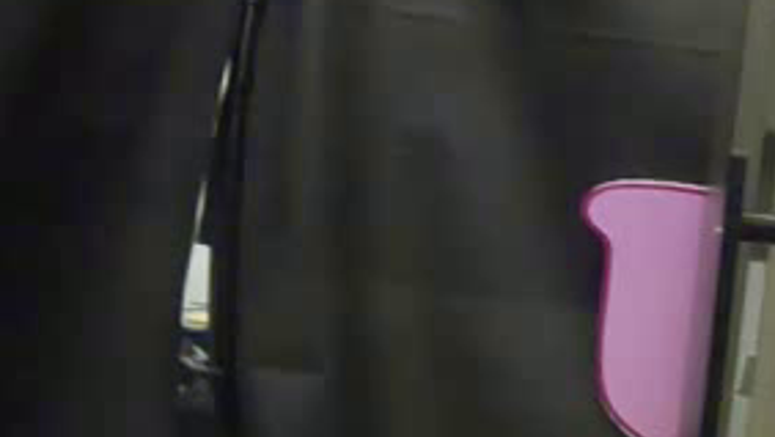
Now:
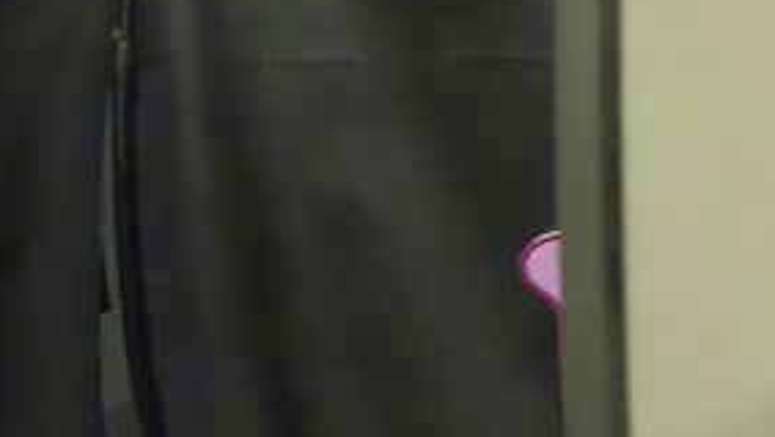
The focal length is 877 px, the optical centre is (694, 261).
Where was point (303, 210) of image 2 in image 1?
[396, 141]
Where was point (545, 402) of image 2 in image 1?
[582, 331]
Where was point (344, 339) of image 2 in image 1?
[413, 255]
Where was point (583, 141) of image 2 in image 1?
[759, 99]
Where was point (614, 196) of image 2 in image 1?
[773, 137]
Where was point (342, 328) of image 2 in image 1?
[412, 246]
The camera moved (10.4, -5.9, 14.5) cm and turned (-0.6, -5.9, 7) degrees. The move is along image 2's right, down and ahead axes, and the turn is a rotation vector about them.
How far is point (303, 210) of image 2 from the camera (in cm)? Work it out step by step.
Match in image 1: (396, 141)
Lens distortion: too large to triangulate
Estimated depth ≈ 65.0 cm
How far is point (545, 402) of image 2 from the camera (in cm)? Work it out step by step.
Match in image 1: (582, 331)
Lens distortion: too large to triangulate
Estimated depth ≈ 67.9 cm
